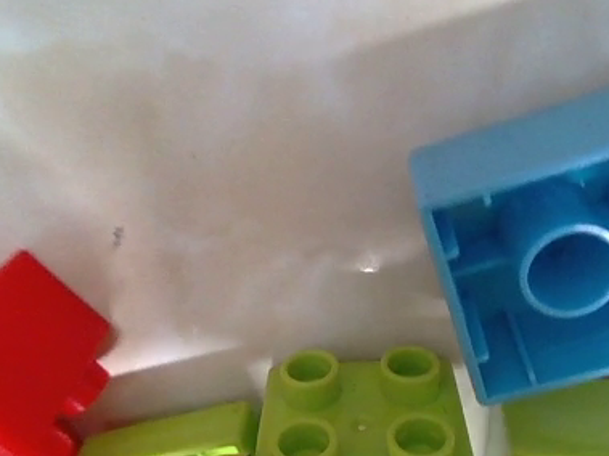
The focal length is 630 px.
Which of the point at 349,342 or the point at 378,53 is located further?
the point at 349,342

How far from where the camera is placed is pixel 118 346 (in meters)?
0.11

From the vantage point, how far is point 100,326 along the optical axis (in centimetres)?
10.8

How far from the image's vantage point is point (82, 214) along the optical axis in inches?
4.01

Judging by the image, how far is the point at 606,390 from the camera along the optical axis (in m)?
0.10

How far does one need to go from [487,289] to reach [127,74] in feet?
0.19

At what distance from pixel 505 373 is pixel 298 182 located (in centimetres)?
4.1

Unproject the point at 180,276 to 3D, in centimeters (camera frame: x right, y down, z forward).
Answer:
(-2.0, 0.8, 10.5)

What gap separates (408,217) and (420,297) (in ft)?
0.05

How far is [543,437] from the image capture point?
0.09 metres

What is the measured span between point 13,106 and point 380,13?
5.4cm

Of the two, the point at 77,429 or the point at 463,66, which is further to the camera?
the point at 77,429

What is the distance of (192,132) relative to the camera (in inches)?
3.73

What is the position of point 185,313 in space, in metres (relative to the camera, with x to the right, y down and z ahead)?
(-0.020, 0.015, 0.108)

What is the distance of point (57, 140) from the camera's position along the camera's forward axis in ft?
0.32

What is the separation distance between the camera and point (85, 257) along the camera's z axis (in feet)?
0.34

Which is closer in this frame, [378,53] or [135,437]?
[378,53]

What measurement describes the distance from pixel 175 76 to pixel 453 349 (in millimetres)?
63

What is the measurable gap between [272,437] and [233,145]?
0.140ft

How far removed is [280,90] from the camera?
91 millimetres

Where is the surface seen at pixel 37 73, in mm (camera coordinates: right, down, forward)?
(-37, -22, 93)
